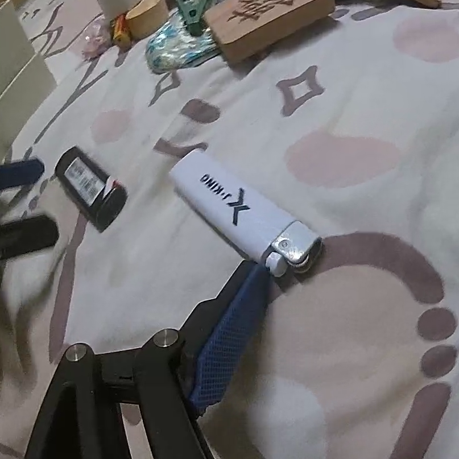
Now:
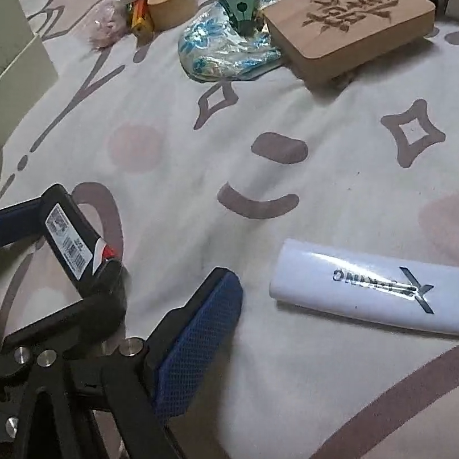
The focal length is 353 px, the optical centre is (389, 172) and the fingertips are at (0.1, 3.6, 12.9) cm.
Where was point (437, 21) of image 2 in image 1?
[349, 4]
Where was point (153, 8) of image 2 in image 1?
[130, 22]
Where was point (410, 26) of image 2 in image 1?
[310, 8]
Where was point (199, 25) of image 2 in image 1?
[161, 31]
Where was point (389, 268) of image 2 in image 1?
[234, 185]
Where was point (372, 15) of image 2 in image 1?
[280, 4]
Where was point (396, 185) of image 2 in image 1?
[275, 130]
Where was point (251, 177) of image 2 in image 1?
[177, 130]
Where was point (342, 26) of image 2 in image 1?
[254, 16]
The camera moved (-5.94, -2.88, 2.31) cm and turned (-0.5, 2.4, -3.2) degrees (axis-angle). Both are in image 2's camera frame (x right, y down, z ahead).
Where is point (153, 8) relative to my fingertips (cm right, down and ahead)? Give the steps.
In image 1: (130, 22)
Lens distortion: too large to triangulate
Depth ≈ 19.8 cm
Right of the camera ≈ -17.6 cm
Down from the camera ≈ -12.2 cm
From the fingertips = (right, down, depth) − fingertips = (-17.6, -12.2, 19.8) − (0.1, 3.6, 12.9) = (-17.7, -15.8, 6.9) cm
Would closing now pinch that exact spot? no
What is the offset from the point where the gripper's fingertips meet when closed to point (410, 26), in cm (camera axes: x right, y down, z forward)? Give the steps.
In image 1: (310, 8)
Lens distortion: too large to triangulate
Depth ≈ 16.3 cm
Right of the camera ≈ 1.1 cm
Down from the camera ≈ -7.2 cm
From the fingertips = (right, down, depth) − fingertips = (1.1, -7.2, 16.3) − (0.1, 3.6, 12.9) = (1.0, -10.8, 3.4) cm
Would closing now pinch that exact spot? no
